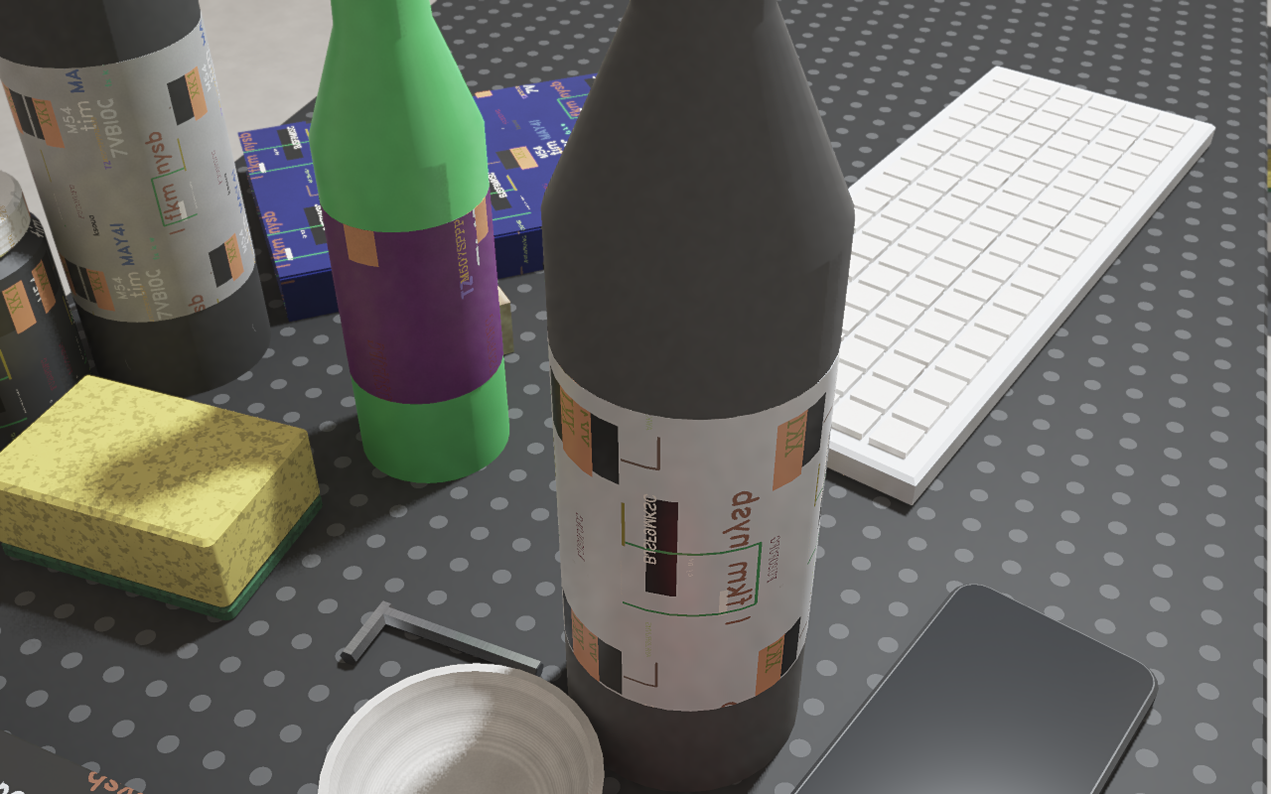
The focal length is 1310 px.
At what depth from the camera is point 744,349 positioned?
11.78 inches

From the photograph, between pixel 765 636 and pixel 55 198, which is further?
pixel 55 198

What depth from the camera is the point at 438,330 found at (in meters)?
0.47

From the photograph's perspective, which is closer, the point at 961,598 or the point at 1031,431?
the point at 961,598

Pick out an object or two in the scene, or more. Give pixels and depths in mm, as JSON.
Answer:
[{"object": "keyboard", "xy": [984, 259], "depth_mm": 607}]

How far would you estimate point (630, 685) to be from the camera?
379 millimetres

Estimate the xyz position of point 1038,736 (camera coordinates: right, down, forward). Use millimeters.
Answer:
(126, 107, 410)

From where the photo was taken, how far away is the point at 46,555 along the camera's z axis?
0.48 m

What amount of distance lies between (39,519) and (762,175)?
310 mm

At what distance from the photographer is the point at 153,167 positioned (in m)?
0.49

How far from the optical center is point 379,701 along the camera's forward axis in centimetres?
40.5

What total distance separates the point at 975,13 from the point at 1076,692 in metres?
0.57

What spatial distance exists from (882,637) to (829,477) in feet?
0.27

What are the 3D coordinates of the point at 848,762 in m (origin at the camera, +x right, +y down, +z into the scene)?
(0.066, 0.113, 0.403)

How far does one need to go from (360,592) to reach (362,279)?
0.11m

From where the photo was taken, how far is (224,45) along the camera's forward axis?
2470 mm

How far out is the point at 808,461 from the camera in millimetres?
337
